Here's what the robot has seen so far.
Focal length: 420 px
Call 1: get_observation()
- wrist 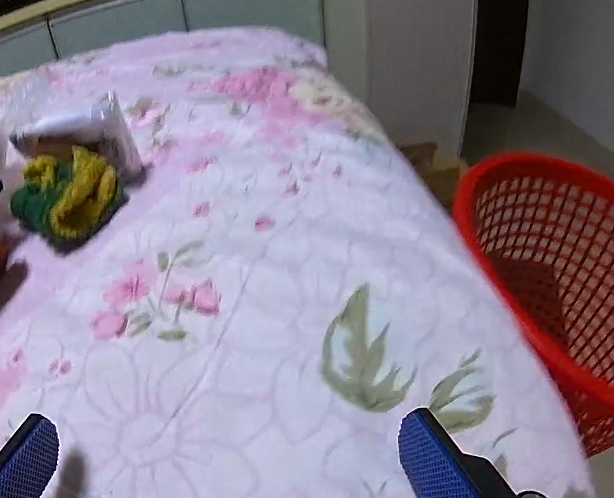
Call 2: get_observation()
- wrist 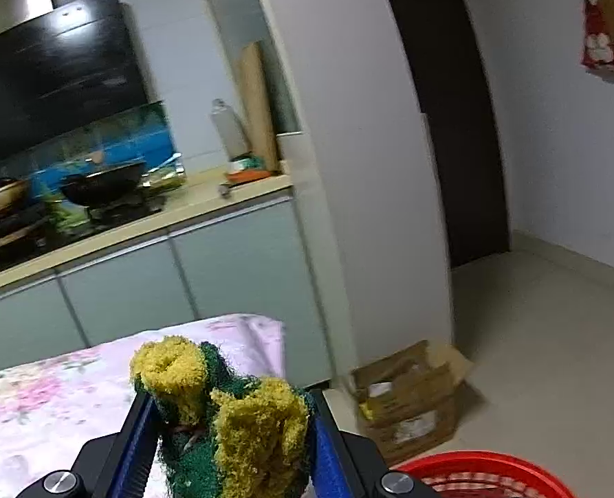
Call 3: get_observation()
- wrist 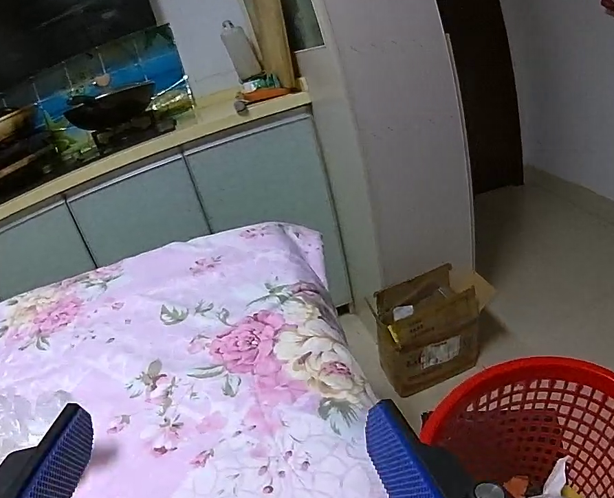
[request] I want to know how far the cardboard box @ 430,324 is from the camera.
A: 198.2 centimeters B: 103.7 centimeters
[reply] B
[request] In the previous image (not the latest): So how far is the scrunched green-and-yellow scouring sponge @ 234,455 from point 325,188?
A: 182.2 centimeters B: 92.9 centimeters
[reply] B
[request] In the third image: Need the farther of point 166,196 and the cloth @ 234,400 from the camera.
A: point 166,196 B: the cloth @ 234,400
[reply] A
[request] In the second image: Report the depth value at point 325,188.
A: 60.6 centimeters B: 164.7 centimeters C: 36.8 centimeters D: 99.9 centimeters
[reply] D
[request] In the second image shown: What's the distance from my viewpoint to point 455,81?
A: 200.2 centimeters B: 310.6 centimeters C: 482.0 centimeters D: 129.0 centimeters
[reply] A
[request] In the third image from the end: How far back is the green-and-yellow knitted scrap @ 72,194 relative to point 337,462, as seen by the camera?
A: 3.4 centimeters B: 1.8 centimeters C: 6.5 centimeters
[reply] C
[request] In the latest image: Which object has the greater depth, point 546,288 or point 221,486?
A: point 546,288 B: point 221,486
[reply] A
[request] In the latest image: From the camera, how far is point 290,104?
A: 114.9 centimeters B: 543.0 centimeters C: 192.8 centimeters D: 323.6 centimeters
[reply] A
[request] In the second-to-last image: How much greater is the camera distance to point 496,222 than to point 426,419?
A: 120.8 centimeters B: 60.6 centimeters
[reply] A
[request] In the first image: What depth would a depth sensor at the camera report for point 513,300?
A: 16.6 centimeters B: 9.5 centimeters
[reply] A
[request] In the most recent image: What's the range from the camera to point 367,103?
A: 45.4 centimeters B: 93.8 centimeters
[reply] B
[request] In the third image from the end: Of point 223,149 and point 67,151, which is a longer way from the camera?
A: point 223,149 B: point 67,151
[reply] A
